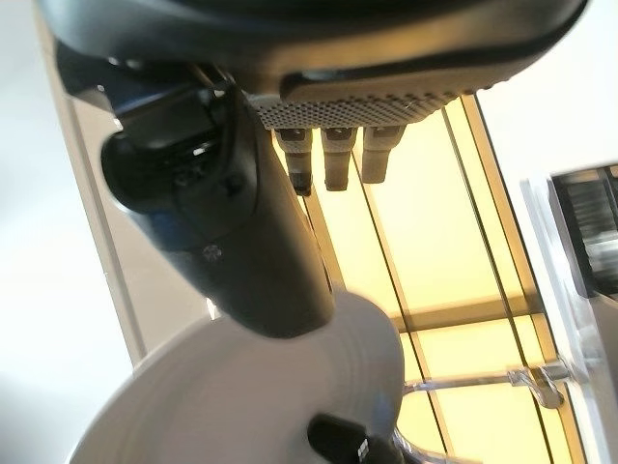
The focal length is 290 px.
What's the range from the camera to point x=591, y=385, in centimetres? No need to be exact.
48 cm

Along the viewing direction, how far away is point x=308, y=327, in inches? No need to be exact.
4 in

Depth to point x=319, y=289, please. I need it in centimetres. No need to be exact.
9 cm

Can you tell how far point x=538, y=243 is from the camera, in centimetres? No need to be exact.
53 cm

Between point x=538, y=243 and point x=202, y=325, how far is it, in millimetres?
600 mm

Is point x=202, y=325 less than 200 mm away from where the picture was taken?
yes

